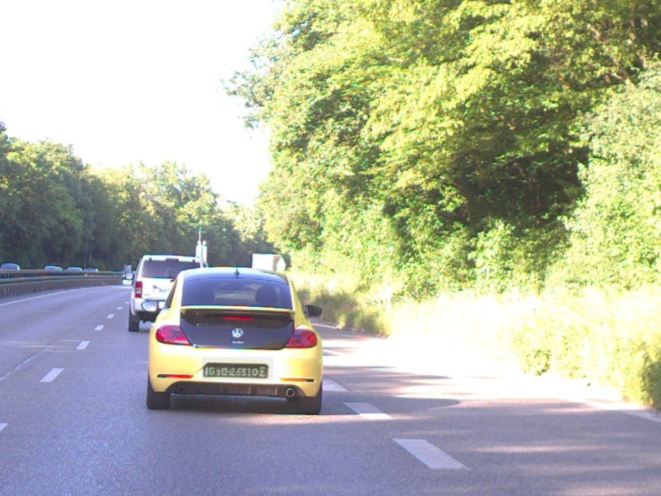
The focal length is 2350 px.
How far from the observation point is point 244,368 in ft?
73.3

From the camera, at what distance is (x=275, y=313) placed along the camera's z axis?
22.7 m

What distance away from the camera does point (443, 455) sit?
18627mm

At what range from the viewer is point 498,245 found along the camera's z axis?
65.8 meters

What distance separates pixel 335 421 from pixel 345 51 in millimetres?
40315

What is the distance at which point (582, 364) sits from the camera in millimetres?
35279

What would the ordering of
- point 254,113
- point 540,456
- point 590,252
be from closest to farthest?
point 540,456 < point 590,252 < point 254,113

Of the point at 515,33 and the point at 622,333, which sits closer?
the point at 622,333

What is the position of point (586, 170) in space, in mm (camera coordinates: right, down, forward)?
(6901, -2071, 63917)

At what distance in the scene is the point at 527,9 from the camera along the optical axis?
5255cm

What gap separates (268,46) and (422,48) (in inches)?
840

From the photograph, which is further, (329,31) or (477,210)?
(477,210)

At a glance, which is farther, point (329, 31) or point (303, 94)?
point (329, 31)

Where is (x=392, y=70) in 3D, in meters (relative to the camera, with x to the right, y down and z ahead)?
(1.46, -4.17, 55.93)

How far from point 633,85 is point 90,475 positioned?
3832cm

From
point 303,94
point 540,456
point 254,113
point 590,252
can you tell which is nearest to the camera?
point 540,456

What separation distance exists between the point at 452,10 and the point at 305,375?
3359 centimetres

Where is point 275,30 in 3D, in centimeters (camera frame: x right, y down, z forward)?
(-177, -695, 7559)

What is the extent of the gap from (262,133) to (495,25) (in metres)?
23.7

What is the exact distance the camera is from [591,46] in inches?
2088

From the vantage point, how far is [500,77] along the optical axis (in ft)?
168

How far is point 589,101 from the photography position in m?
56.1

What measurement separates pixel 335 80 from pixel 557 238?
7186 millimetres
